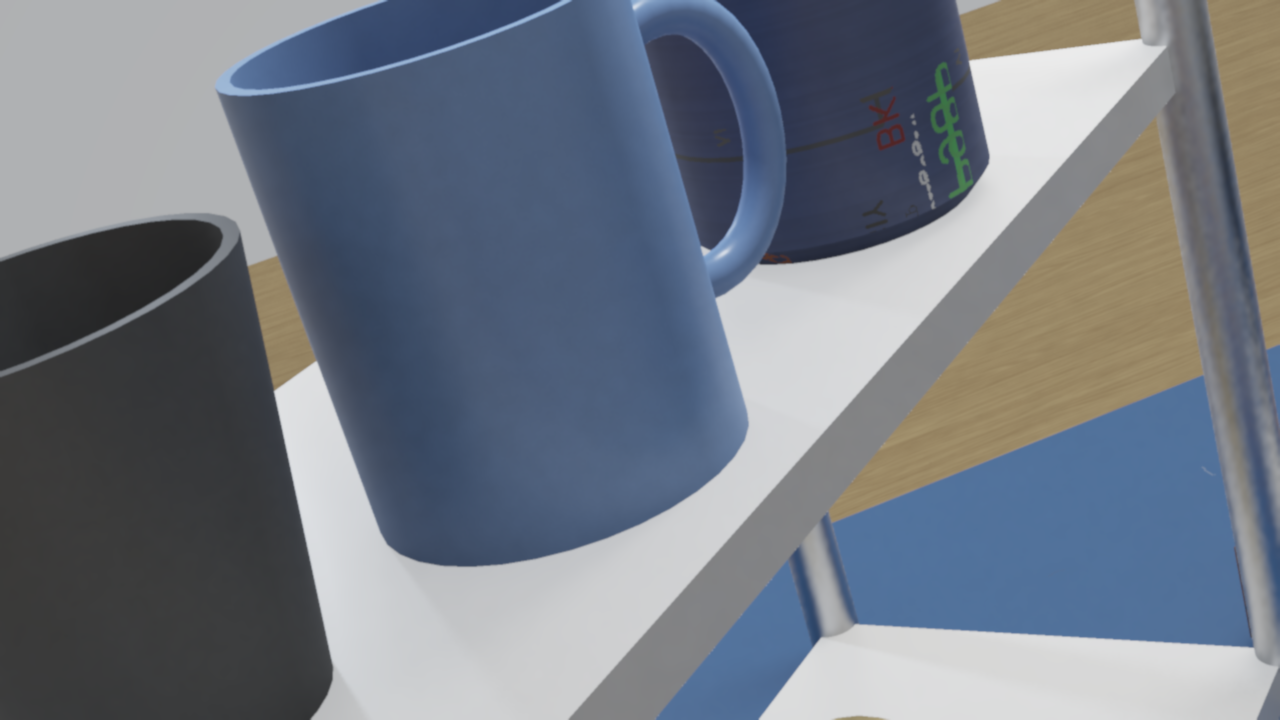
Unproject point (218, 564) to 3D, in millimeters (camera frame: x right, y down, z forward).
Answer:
(-70, 34, 314)

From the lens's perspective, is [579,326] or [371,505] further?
[371,505]

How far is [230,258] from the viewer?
31.4 cm

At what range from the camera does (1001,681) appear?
696 millimetres

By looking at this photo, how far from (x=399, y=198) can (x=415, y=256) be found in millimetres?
12

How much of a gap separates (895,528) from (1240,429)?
0.255 metres

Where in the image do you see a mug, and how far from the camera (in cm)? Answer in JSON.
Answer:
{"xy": [508, 259], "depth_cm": 35.1}

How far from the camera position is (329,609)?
1.240ft

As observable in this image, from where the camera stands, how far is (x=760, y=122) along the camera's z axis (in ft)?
1.382

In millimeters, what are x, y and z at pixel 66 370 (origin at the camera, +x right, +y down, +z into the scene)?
(-88, 2, 287)

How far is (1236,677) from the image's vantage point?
0.659m

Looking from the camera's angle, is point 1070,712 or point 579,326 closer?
point 579,326

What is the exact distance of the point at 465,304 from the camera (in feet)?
1.158

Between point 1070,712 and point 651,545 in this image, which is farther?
point 1070,712

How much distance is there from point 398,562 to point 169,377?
10.1 centimetres

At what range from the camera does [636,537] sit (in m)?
0.369

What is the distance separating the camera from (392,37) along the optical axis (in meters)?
0.414

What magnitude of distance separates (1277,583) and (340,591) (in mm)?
383
